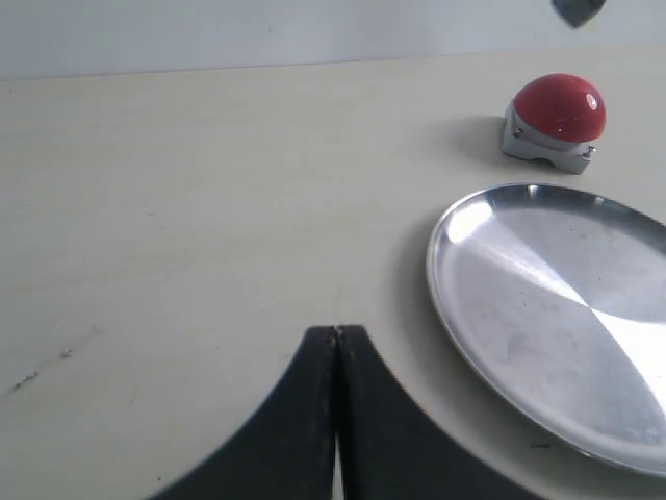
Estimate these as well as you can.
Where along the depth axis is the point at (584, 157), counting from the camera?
Somewhere near 52 cm.

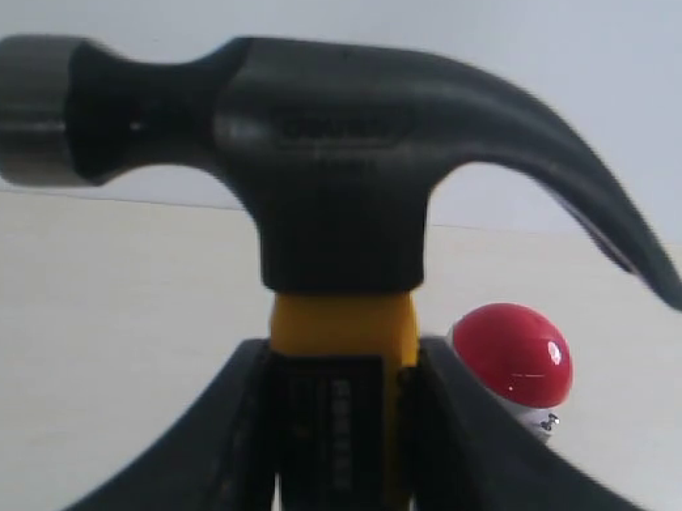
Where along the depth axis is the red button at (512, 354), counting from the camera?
Somewhere near 48 cm.

